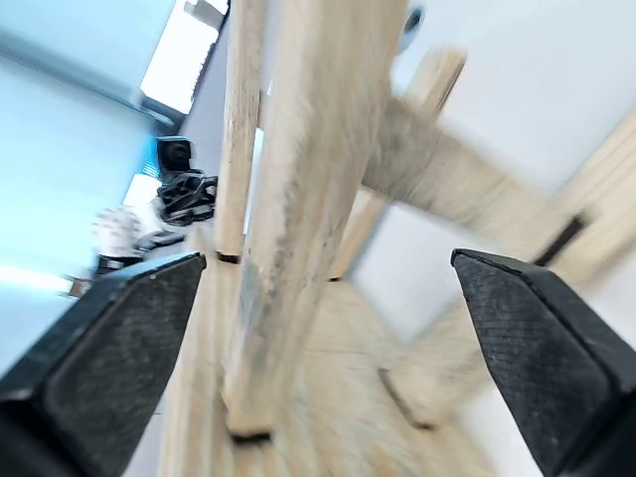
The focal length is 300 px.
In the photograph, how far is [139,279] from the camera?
6.8 centimetres

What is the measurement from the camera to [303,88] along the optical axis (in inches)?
2.71

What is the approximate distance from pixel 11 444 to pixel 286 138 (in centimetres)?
7.3

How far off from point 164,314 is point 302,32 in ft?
0.241

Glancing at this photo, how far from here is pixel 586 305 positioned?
0.200 ft

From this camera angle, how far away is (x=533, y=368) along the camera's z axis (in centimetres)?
6.5

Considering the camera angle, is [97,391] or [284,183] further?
[284,183]

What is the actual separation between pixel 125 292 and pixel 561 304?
0.089 m

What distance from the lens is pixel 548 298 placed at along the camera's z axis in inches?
2.47

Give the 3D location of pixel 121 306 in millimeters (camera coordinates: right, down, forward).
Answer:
(-41, 12, 61)

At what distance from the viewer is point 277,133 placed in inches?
2.95

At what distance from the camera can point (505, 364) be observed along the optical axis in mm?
74

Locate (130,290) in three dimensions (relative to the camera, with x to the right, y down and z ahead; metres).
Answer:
(-0.041, 0.009, 0.064)

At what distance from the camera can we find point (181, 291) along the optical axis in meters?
0.084

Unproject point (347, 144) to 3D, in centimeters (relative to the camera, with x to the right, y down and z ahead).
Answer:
(0.6, -2.6, 7.6)

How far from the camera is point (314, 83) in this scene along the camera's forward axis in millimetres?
69

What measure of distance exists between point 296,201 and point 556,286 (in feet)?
0.205
